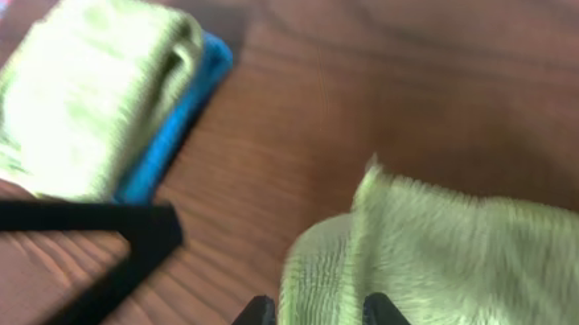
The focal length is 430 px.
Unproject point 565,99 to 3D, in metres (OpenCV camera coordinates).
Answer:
(0.123, -0.028, 0.184)

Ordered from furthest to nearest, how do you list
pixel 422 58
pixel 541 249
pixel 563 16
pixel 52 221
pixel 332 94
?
pixel 332 94 > pixel 422 58 > pixel 563 16 > pixel 541 249 > pixel 52 221

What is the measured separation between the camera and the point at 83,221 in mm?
110

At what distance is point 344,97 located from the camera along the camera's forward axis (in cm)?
25.2

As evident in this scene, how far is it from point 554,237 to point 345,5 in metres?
0.19

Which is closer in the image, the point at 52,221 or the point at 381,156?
the point at 52,221

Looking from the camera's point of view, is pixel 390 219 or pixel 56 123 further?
pixel 56 123

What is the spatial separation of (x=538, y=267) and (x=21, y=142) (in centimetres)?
31.0

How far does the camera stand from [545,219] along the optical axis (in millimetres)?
167

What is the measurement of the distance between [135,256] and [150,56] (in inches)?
7.82

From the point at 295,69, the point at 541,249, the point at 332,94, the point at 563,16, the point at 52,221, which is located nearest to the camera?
the point at 52,221

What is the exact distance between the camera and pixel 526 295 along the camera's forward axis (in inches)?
6.18

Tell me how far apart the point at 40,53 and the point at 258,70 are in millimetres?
154

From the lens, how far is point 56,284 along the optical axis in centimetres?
34.1

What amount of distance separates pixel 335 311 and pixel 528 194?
0.328 feet

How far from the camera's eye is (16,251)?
39.0 centimetres

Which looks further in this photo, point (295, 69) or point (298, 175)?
point (295, 69)

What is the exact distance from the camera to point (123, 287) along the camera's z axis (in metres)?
0.12

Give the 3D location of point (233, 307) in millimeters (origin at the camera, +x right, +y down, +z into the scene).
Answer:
(-31, 81, 242)

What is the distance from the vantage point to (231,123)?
29.7 centimetres

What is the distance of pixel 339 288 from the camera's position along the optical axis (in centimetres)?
20.0

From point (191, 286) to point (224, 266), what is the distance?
0.03 m

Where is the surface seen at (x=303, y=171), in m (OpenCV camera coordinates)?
(0.008, 0.005, 0.249)
